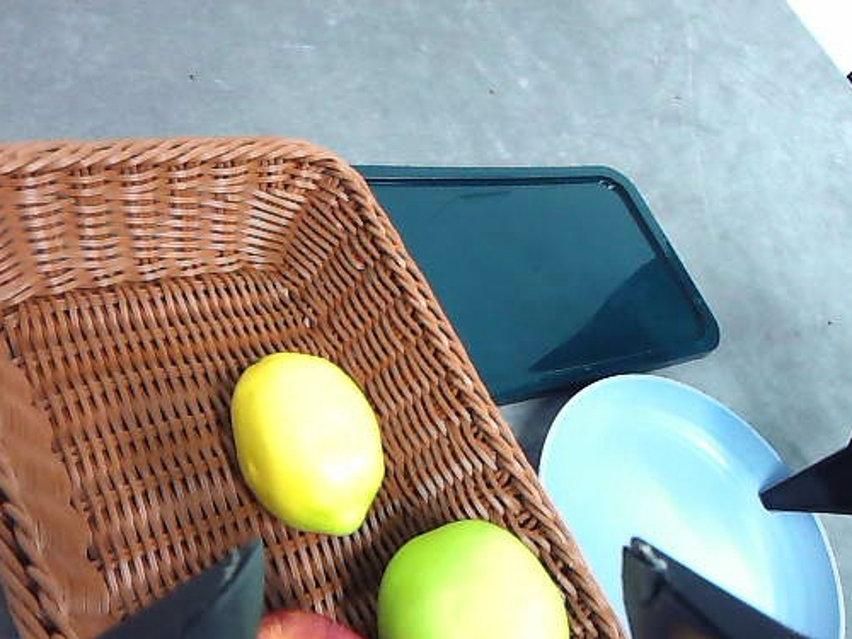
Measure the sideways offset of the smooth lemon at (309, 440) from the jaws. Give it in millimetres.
51 to the left
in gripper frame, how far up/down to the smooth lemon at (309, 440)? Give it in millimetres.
41 down
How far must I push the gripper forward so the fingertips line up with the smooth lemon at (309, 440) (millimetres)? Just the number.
153
